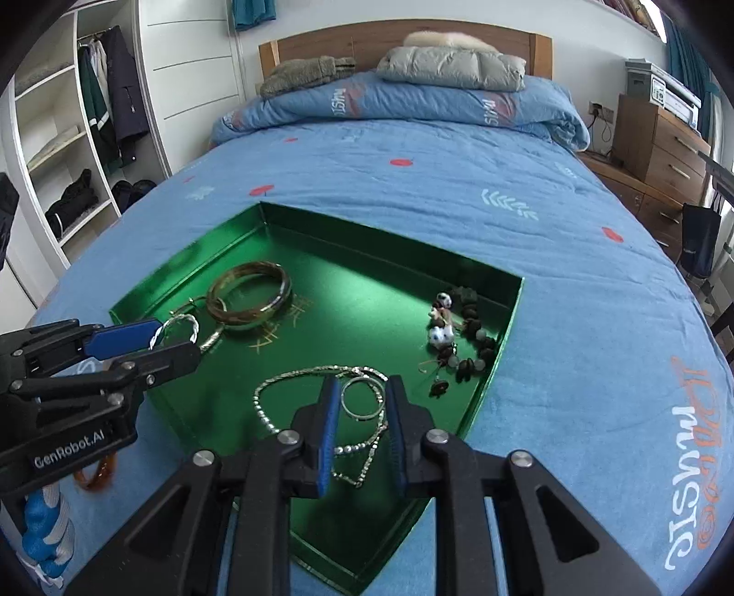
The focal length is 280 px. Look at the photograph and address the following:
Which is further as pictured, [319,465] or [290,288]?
[290,288]

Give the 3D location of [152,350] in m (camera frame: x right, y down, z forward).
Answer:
(-0.103, 0.021, 0.109)

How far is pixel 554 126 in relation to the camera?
68.3 cm

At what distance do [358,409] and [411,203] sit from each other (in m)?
0.274

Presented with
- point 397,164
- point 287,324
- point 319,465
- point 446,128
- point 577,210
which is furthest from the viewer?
point 446,128

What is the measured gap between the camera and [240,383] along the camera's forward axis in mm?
176

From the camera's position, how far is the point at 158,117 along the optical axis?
833mm

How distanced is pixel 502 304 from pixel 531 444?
110 mm

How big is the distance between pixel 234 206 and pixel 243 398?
33.8 centimetres

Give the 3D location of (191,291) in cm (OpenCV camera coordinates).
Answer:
(-17.6, -1.7, 24.9)

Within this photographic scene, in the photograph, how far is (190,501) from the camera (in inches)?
1.80

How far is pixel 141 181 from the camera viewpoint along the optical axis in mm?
1057

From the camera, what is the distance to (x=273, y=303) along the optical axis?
0.210 m

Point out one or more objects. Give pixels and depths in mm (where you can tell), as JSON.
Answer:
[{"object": "twisted silver hoop", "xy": [181, 328]}, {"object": "green tray", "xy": [496, 358], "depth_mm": 139}, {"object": "amber bangle", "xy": [93, 477]}, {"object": "wide brown bangle", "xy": [250, 300]}, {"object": "dark bead bracelet", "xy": [469, 330]}, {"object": "thin ring", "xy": [364, 399]}]

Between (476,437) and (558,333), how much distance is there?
0.114m

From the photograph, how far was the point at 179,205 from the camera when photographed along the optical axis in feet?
1.492

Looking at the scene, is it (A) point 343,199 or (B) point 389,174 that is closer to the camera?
(A) point 343,199

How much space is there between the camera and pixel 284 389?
171 mm
